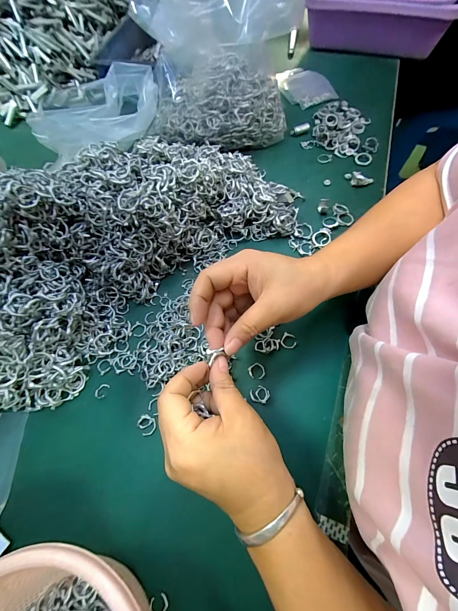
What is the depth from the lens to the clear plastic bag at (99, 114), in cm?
38.7
